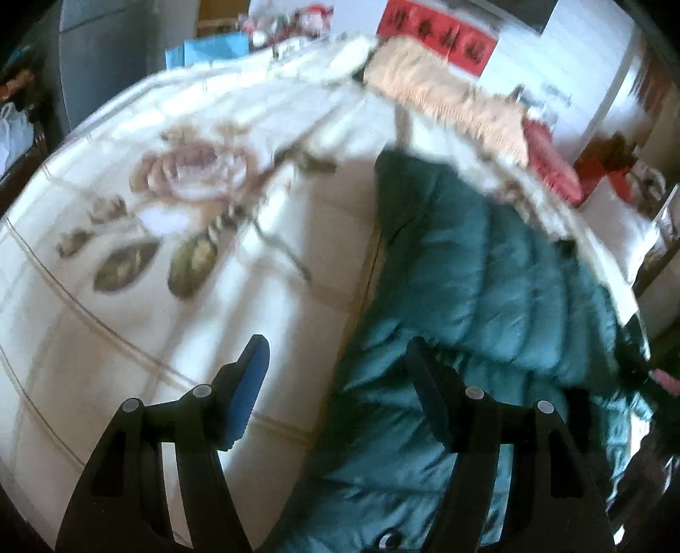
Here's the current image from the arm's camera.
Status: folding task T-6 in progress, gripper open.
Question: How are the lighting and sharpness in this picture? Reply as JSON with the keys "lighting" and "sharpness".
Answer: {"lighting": "daylight-like, with bright patches and soft shadows", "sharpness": "somewhat soft and blurry"}

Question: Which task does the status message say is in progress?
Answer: Task T-6

Question: What's the range from the camera to the bedspread at (x=170, y=212), in cm?
Answer: 19

Question: Looking at this photo, would you say the point at (x=313, y=57) is nearer to the camera than the point at (x=182, y=314)? Return a boolean.
Answer: False

Question: what is distance of the jacket at (x=488, y=272) to the camera
I need it in cm.
Answer: 15

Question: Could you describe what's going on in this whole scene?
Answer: A dark teal quilted jacket is lying partly folded on a bed with a cream cover printed with a large rose. Pillows and assorted items sit along the far and right sides, with a red sign with characters on it in the background. Black gripper fingers reach in from the bottom of the view.

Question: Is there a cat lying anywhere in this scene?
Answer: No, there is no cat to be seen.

